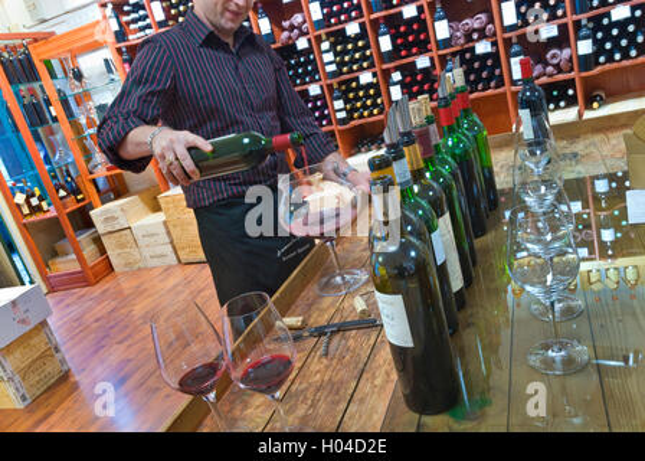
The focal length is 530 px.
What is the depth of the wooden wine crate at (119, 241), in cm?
550.0
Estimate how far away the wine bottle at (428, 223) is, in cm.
96.5
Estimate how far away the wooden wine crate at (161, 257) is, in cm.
537.5
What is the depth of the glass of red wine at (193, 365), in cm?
92.0
